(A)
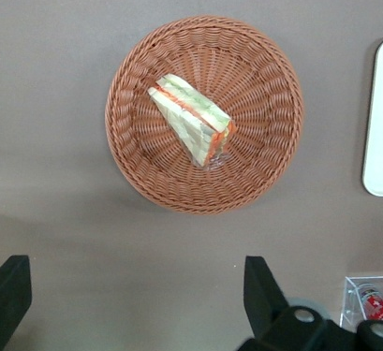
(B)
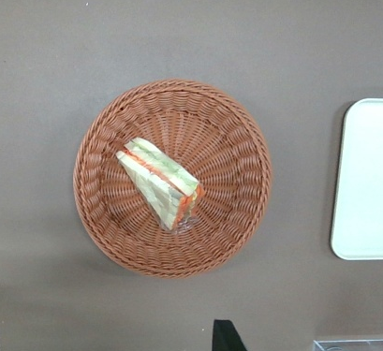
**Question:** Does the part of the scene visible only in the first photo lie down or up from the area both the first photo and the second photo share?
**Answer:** down

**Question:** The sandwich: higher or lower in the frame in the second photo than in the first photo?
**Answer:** lower

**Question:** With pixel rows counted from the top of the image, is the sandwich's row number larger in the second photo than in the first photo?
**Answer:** yes

